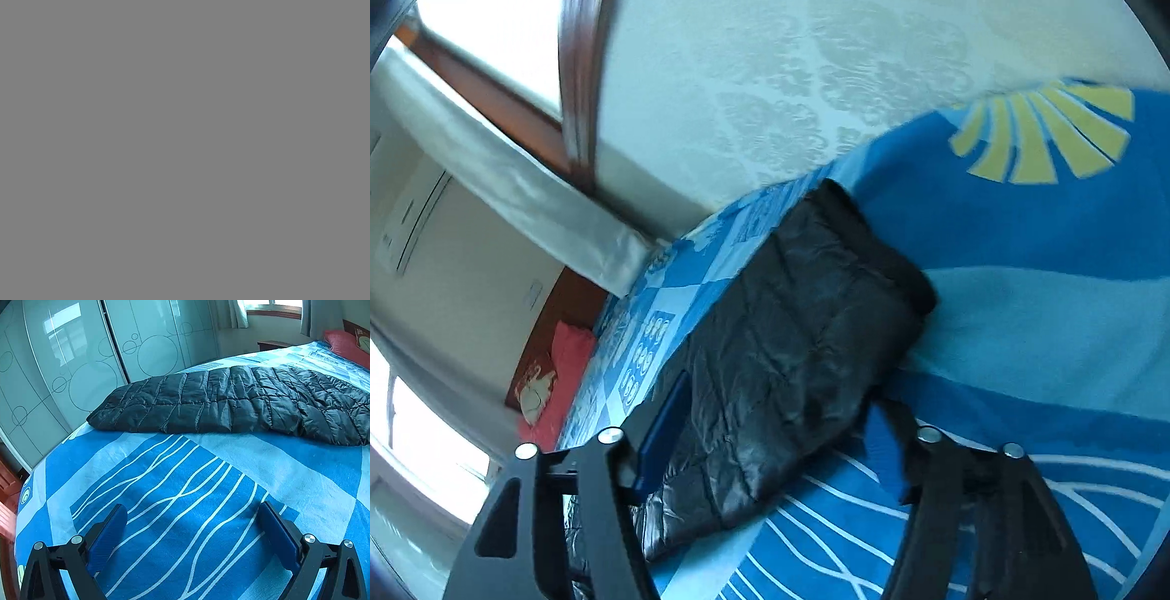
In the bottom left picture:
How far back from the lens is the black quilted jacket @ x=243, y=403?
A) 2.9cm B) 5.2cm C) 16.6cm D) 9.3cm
C) 16.6cm
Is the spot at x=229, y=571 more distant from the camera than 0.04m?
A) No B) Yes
B) Yes
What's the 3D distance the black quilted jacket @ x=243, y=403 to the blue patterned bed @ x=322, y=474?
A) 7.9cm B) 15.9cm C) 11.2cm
C) 11.2cm
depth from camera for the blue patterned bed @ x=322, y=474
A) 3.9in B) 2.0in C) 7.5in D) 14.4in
A) 3.9in
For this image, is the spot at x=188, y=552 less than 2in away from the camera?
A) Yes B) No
B) No
